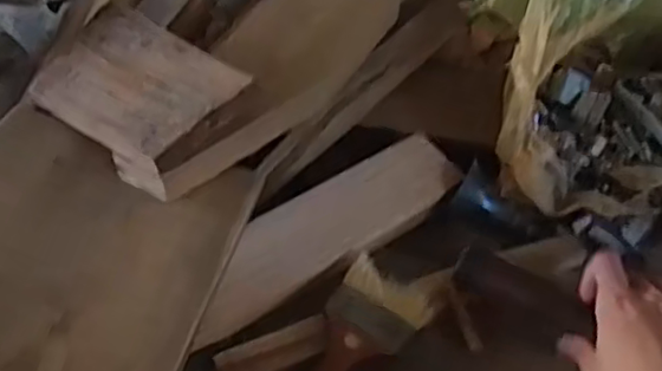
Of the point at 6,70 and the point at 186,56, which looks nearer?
the point at 186,56

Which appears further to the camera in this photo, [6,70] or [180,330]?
[6,70]

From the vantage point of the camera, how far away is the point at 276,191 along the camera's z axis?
0.689 m

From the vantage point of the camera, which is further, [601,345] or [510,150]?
[510,150]

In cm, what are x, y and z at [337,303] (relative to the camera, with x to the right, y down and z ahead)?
(0.5, 9.9, 60.1)

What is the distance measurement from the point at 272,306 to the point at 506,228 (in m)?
0.239

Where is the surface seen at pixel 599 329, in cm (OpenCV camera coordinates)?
(19.0, 10.3, 52.6)

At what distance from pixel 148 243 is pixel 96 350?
102mm

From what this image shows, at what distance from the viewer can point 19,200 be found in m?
0.598

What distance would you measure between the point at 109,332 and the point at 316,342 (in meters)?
0.165

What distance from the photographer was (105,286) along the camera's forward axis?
1.827 feet

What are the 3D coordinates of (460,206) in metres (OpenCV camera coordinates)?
(0.118, 0.020, 0.677)

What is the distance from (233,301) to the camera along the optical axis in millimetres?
586

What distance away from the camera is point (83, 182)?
24.28 inches

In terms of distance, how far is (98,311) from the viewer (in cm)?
54.2

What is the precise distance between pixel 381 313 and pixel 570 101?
0.932 feet

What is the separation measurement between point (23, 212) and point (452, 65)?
0.467m

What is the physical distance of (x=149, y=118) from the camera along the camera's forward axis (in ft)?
1.958

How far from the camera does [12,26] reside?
0.750m

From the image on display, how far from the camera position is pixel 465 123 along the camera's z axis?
2.580ft

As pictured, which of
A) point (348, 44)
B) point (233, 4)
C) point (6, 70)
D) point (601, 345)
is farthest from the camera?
point (233, 4)

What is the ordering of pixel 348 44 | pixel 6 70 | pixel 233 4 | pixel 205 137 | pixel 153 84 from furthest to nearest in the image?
1. pixel 233 4
2. pixel 6 70
3. pixel 348 44
4. pixel 153 84
5. pixel 205 137

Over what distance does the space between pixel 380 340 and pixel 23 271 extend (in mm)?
294
